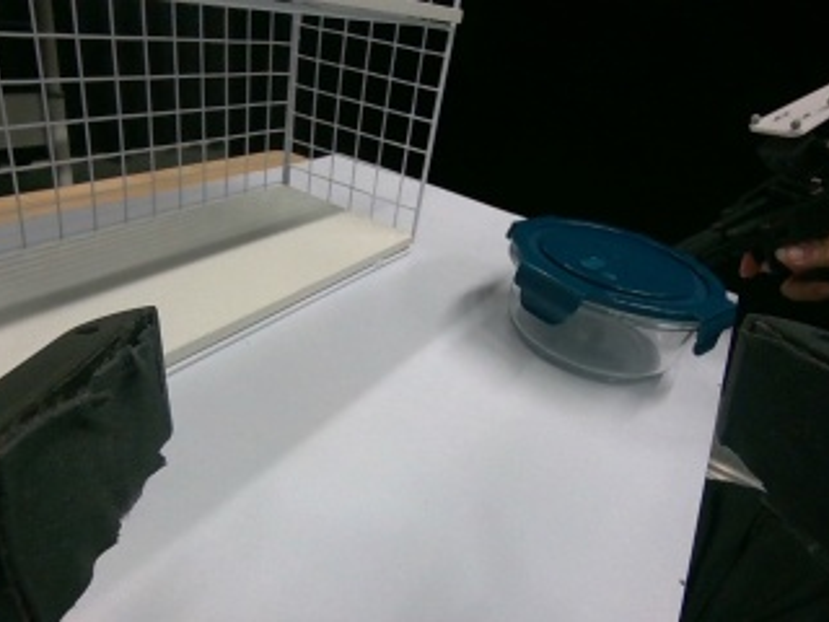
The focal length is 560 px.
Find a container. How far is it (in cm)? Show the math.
Location: (617, 304)
Endpoints: (513, 279), (721, 331)
Size in pixels = √((721 - 513)² + (331 - 279)²) = 214 px
Physical size ≈ 13.6 cm
Distance from the camera = focal length × physical size / size in pixels = 560 × 13.6 / 214 = 35.6 cm
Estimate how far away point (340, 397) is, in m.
0.319
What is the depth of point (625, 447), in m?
0.323
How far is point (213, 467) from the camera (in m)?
0.259
